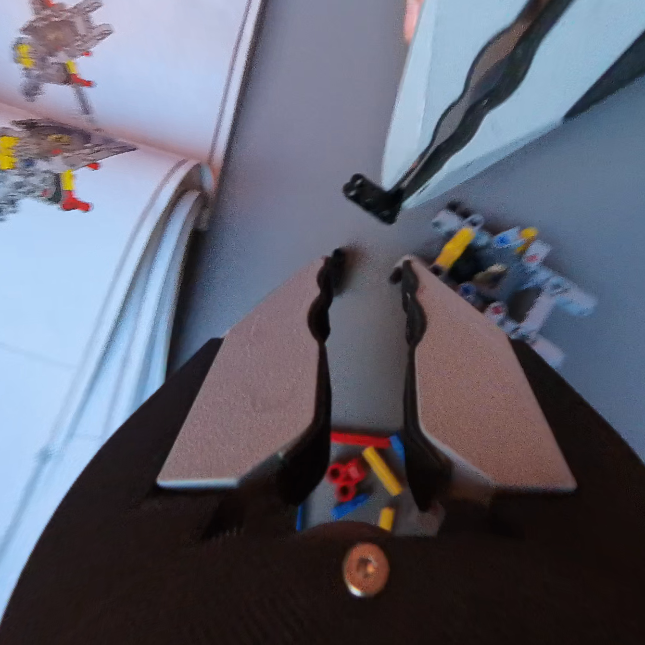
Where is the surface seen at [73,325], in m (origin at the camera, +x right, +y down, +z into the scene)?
(-0.087, 0.000, 0.153)

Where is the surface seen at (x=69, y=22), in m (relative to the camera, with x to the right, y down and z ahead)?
(-0.123, -0.151, 0.202)

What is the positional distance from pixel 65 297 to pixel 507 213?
0.677 ft

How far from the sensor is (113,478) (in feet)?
0.233

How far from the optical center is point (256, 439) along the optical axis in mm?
74

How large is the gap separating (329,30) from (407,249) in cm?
14.0

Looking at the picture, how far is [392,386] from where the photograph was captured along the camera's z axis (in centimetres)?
18.2

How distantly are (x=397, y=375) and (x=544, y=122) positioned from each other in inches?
4.70

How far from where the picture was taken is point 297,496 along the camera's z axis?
0.252 feet

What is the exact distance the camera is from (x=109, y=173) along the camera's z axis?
0.153 meters

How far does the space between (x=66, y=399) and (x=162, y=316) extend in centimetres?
4.3

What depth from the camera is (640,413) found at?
0.184m

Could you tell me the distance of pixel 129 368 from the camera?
15.9 cm

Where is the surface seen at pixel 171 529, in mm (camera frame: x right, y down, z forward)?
(-21, 30, 63)

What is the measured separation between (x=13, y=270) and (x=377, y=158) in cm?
16.3

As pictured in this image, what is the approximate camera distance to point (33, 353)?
155 millimetres

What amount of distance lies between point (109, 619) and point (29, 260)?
0.137 m

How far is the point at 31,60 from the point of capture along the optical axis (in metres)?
0.197
